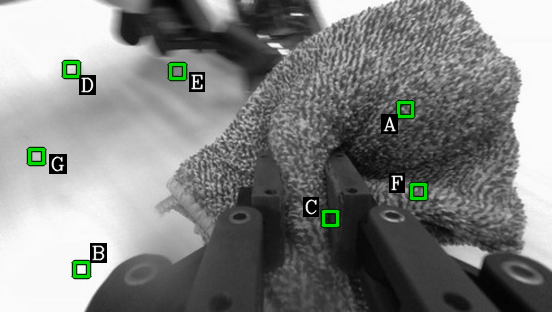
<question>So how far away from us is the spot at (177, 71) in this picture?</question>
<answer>26.5 cm.</answer>
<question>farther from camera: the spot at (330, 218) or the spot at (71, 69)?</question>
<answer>The spot at (71, 69).</answer>
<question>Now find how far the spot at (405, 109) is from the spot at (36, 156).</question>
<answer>29.2 cm.</answer>
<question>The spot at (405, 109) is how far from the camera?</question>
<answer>8.3 cm.</answer>
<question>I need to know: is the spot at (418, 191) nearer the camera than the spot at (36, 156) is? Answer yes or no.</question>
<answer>Yes.</answer>
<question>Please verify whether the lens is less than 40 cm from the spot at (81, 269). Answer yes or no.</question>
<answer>Yes.</answer>
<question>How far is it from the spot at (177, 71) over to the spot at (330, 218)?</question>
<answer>23.5 cm.</answer>
